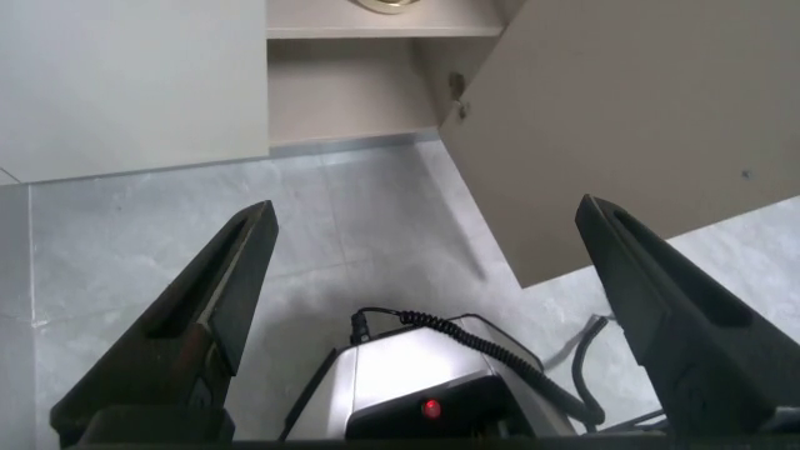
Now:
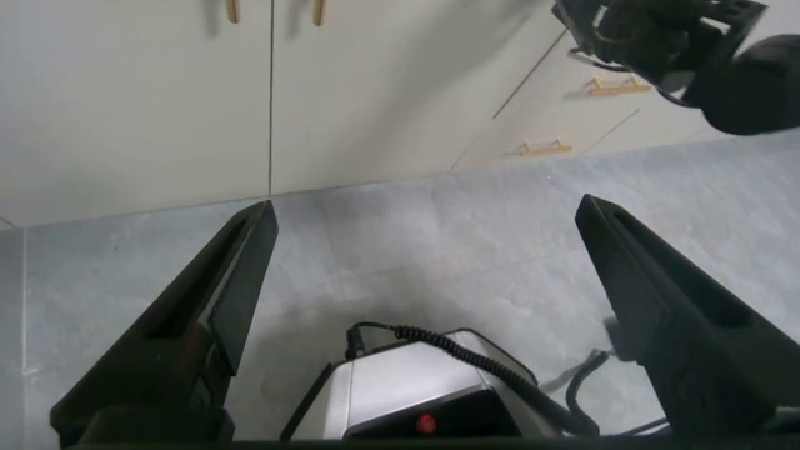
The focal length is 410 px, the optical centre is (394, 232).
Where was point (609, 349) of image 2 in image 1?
[608, 314]
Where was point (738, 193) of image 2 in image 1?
hidden
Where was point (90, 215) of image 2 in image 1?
[92, 171]
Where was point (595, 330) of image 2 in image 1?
[594, 296]
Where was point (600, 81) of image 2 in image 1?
hidden
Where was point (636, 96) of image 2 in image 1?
hidden
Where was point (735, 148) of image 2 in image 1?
hidden
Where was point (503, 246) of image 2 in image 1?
hidden
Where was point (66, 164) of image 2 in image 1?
[66, 113]
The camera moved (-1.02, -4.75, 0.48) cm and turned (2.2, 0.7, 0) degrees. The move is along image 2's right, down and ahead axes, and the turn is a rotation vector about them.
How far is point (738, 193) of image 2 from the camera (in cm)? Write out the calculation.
In image 1: hidden, so can't triangulate
Depth: about 141.8 cm
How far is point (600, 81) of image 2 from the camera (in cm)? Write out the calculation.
In image 1: hidden, so can't triangulate
Depth: about 70.5 cm
